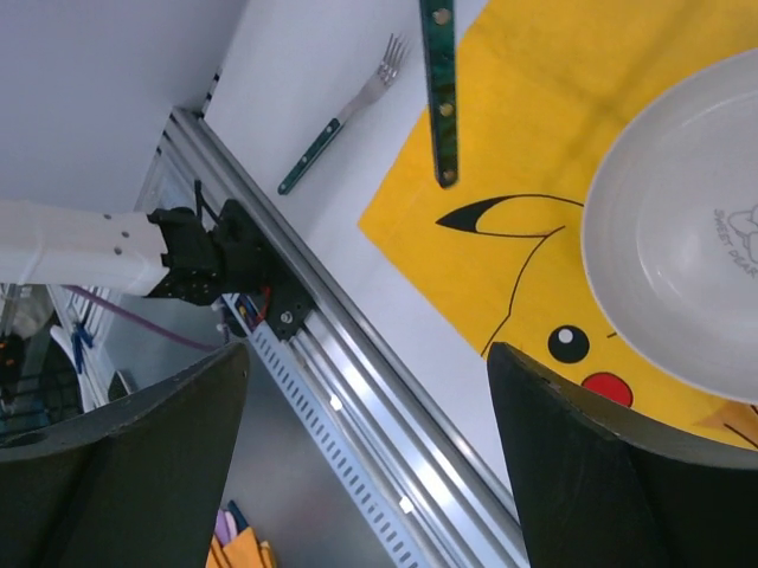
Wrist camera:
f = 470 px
Question: Reading the photo left to right like a line of English text, do you come to the white plate at x=669, y=224 after or before the photo's centre?
Answer: After

Question: Suppose another picture is butted against this photo's left edge. Is the cloth at x=557, y=73 nearer that shared border than the opposite edge?
Answer: No

